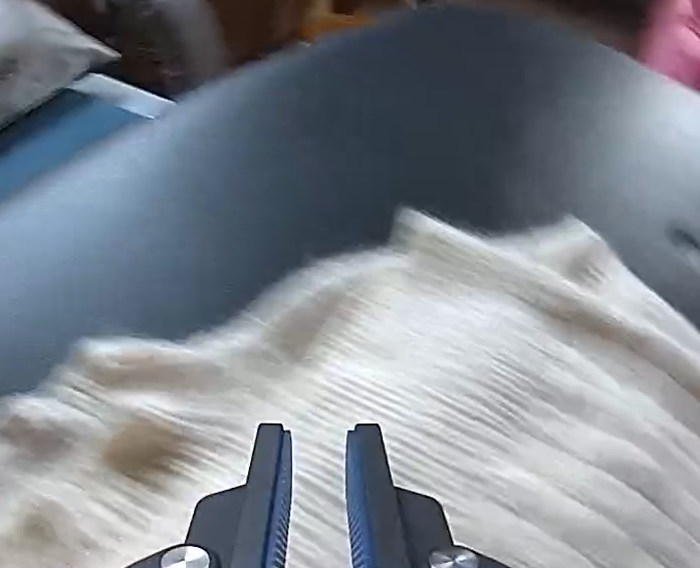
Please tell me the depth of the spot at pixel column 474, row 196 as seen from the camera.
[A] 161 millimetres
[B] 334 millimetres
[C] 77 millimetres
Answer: [B] 334 millimetres
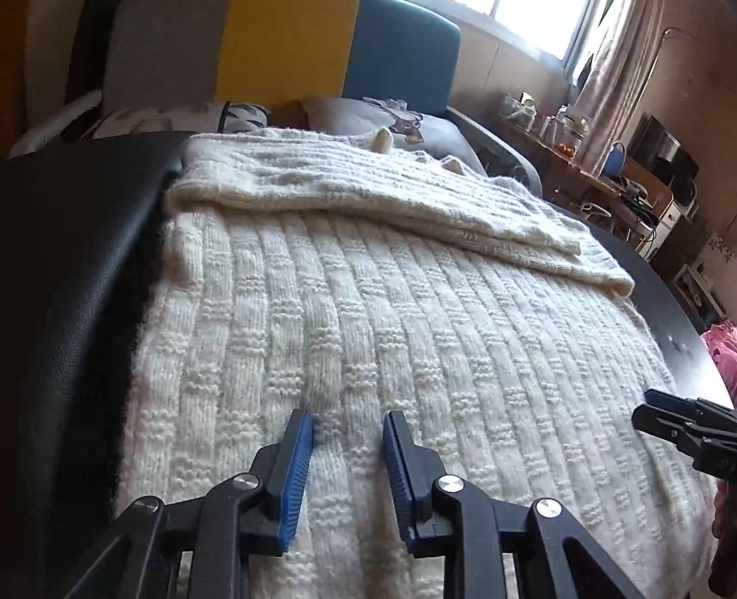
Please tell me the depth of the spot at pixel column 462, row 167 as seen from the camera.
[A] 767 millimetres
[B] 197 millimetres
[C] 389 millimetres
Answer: [C] 389 millimetres
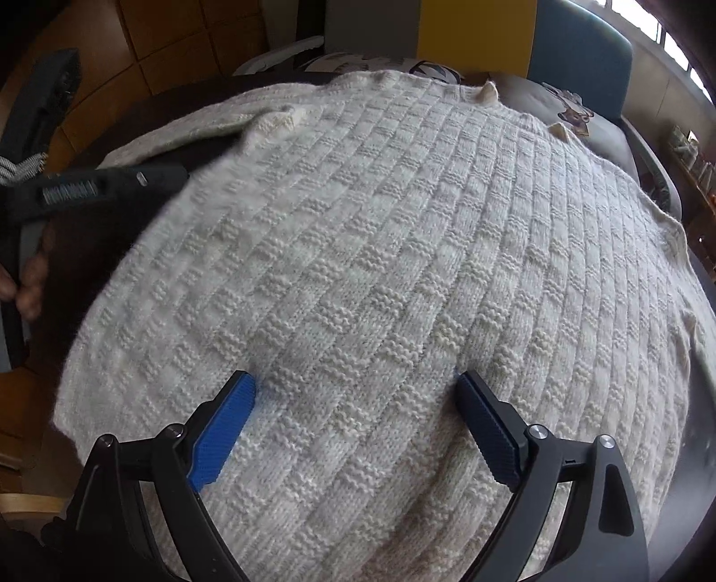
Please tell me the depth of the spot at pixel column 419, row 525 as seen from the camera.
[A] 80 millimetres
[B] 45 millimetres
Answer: [A] 80 millimetres
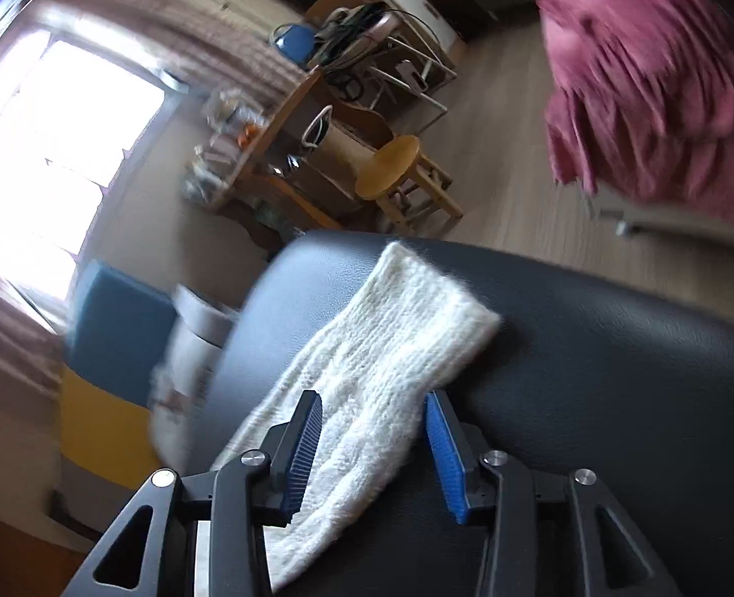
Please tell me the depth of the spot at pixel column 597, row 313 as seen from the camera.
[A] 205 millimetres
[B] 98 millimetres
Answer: [B] 98 millimetres
